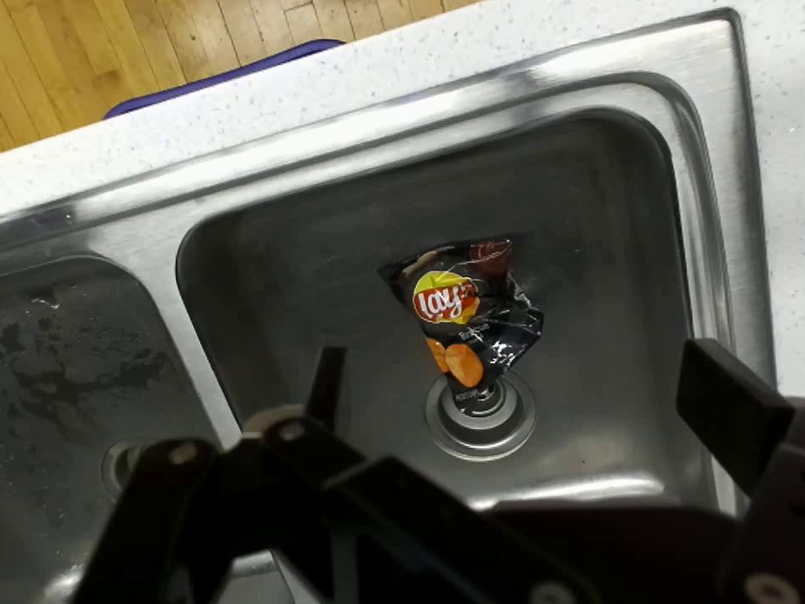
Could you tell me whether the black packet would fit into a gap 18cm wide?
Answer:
yes
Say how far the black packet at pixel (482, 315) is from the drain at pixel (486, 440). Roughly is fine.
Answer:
18cm
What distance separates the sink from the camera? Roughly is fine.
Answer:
57cm
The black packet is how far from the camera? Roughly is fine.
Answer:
54cm
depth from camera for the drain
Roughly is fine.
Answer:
65cm
